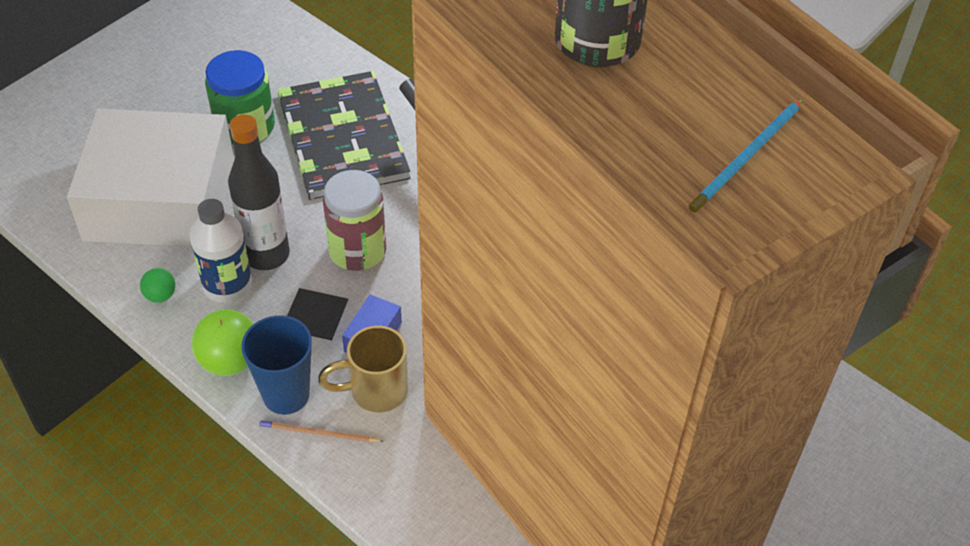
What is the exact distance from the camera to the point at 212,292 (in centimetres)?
156.7

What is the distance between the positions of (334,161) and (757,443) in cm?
82.6

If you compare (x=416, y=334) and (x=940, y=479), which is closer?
(x=940, y=479)

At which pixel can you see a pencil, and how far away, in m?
(318, 431), 1.460 m

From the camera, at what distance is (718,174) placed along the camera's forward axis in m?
0.886

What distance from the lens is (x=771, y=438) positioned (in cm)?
108.5

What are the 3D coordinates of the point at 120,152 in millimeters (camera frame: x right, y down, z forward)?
(-462, -152, 1616)

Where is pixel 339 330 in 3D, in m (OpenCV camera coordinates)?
(-0.178, 0.070, 1.558)

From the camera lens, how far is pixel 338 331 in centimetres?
155.6

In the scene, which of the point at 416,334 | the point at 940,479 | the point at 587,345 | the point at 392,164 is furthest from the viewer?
the point at 392,164

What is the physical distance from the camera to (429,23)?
3.281 ft

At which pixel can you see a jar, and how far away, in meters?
(355, 220), 1.536 meters

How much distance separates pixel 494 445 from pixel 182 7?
949mm

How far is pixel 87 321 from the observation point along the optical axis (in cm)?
223.6

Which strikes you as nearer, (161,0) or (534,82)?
(534,82)

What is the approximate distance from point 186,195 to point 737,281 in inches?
36.36

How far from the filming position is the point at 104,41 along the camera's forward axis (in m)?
1.872

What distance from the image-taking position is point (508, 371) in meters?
1.201

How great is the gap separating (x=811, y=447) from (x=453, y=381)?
1.432 feet
